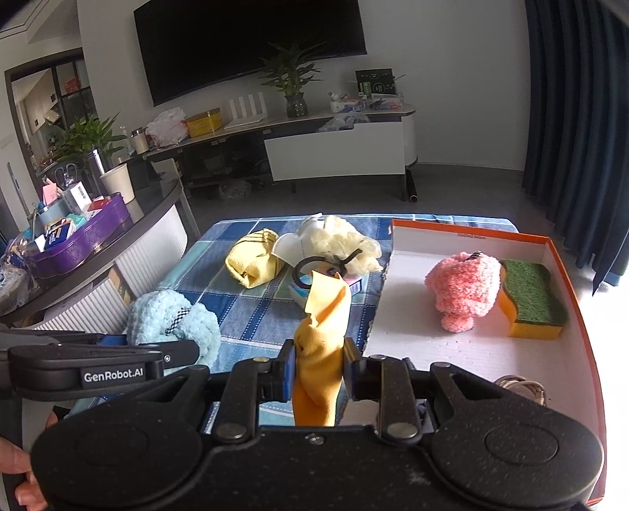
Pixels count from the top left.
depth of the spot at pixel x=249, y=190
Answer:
Looks like 5.5 ft.
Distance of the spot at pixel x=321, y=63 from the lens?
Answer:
The camera is 4.1 ft from the spot at pixel x=321, y=63.
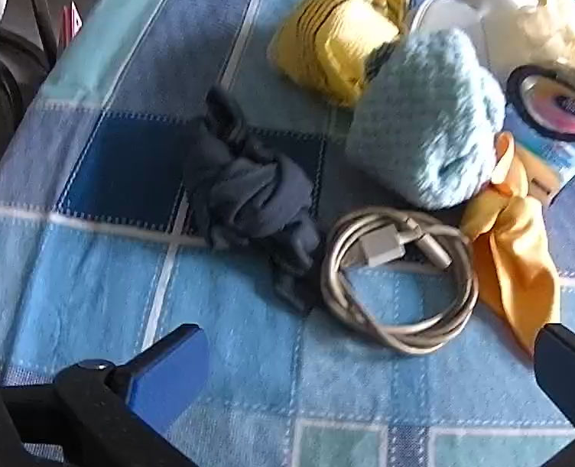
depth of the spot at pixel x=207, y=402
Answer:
Looks like 0.7 ft.
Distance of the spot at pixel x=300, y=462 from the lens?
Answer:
The camera is 0.7 ft from the spot at pixel x=300, y=462.
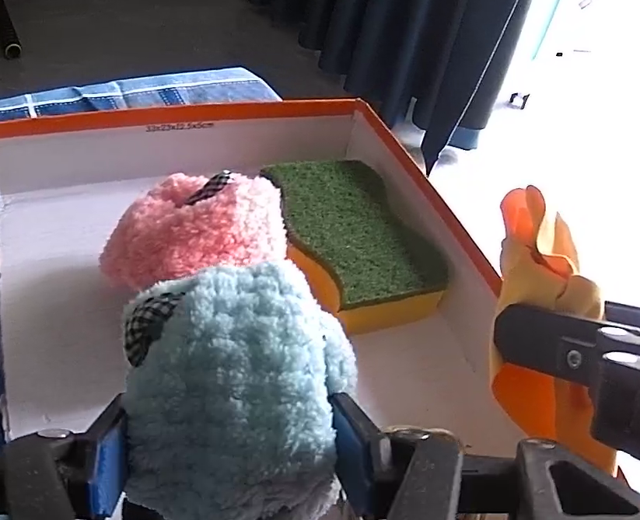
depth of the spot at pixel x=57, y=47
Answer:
Looks like 3.9 ft.
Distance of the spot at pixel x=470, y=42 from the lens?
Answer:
The camera is 3.1 ft from the spot at pixel x=470, y=42.
